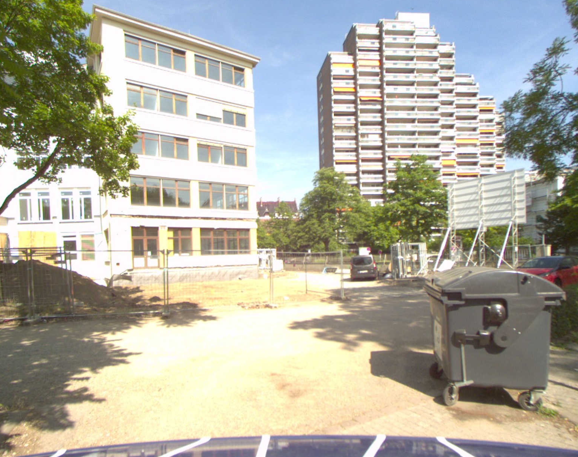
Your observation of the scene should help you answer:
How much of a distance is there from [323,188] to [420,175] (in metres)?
11.7

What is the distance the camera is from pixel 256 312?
35.9 feet

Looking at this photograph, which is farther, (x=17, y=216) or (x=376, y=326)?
(x=17, y=216)

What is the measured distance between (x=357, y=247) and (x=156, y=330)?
243ft

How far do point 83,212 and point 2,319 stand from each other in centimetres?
2511

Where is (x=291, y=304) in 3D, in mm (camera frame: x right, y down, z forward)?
(77, 2914, 12743)

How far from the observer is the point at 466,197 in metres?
26.0

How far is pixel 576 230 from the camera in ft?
133

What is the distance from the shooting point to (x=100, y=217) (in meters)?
31.1

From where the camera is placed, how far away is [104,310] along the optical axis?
1161 cm

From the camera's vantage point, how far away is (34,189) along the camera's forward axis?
100ft

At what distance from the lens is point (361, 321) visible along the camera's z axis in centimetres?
931

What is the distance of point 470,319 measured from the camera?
11.2 ft

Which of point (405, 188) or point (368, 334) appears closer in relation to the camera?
point (368, 334)

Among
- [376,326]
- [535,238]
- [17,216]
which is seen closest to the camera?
[376,326]

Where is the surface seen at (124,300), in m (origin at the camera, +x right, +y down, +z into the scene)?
(-7.76, 3.38, 15.23)

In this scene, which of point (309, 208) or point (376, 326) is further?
point (309, 208)

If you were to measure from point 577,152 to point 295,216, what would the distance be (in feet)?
151

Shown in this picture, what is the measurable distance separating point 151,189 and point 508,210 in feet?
98.6

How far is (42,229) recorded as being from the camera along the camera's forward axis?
99.5 feet

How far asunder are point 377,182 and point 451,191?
56356mm

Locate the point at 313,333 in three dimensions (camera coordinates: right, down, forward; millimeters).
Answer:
(567, 2474, 7849)

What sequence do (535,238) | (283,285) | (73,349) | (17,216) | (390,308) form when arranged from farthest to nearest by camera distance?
(535,238)
(17,216)
(283,285)
(390,308)
(73,349)
